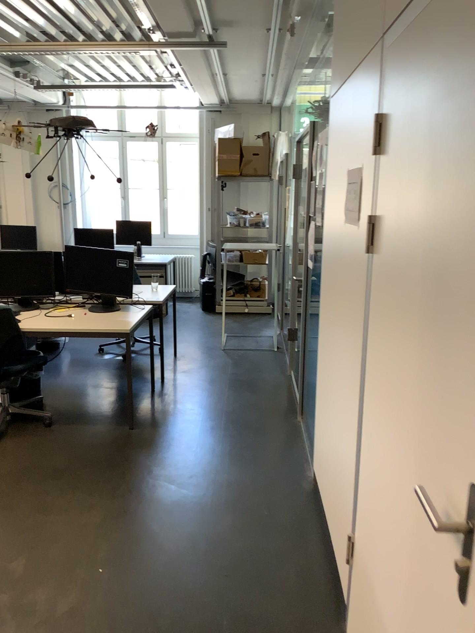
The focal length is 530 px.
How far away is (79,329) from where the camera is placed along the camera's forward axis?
3592 millimetres

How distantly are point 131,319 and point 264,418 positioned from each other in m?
1.23

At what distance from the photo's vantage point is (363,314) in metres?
1.80

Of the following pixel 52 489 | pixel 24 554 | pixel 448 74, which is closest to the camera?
pixel 448 74

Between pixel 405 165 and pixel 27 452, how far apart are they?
9.58 feet

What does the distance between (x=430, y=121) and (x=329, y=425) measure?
1.69 meters

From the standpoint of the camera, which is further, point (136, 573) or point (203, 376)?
point (203, 376)

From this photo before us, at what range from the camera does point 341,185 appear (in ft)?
7.79

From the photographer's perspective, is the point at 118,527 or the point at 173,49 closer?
the point at 118,527

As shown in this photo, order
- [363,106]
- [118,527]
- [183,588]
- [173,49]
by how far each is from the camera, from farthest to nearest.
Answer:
[173,49] > [118,527] > [183,588] > [363,106]

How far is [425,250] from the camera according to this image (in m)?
1.16

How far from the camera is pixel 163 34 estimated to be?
4188mm

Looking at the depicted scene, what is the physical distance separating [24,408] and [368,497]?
9.52 feet

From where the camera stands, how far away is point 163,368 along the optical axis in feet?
16.2

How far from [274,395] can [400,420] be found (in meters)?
3.05

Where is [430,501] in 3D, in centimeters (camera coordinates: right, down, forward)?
(39, 39, 107)

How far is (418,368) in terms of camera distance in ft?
3.94

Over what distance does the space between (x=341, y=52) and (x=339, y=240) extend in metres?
0.84

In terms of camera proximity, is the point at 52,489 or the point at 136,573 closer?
the point at 136,573

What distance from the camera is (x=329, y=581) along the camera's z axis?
2252 millimetres

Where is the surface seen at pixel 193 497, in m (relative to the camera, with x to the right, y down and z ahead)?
(-0.24, 1.02, 2.86)

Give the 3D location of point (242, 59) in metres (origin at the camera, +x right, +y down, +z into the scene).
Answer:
(0.05, -2.30, 4.82)

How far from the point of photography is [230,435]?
3609 mm
